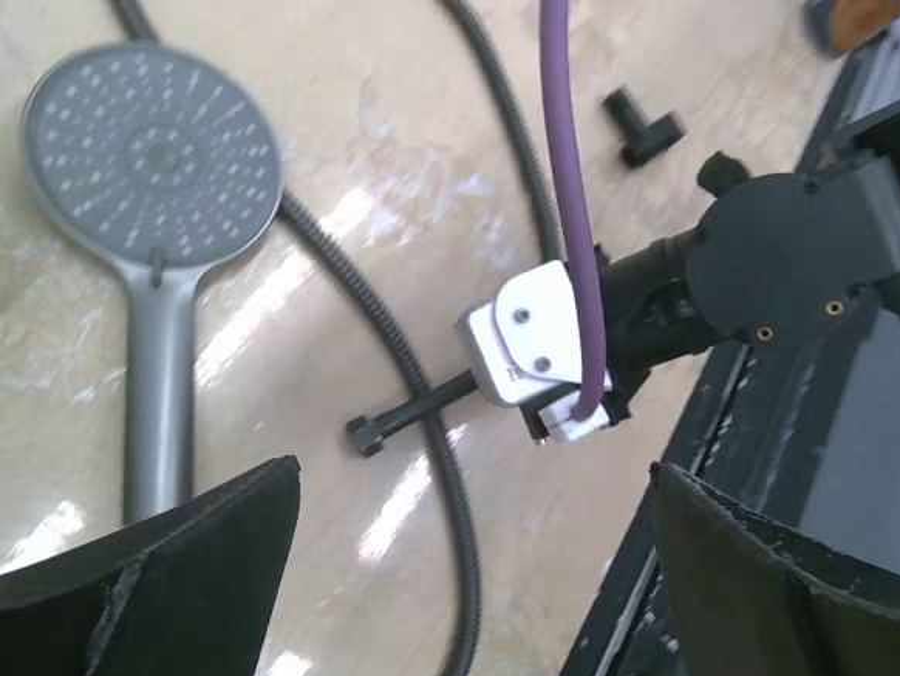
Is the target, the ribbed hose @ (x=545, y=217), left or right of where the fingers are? right
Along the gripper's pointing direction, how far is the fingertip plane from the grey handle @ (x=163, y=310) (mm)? 148 mm
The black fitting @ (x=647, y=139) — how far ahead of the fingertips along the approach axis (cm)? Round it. 39 cm
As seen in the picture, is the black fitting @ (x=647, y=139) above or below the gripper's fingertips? above
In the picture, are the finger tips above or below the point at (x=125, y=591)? above
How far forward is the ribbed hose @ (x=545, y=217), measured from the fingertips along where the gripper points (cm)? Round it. 30 cm
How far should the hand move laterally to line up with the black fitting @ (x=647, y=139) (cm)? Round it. 13 cm right
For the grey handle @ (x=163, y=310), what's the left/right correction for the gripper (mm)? 164 mm left
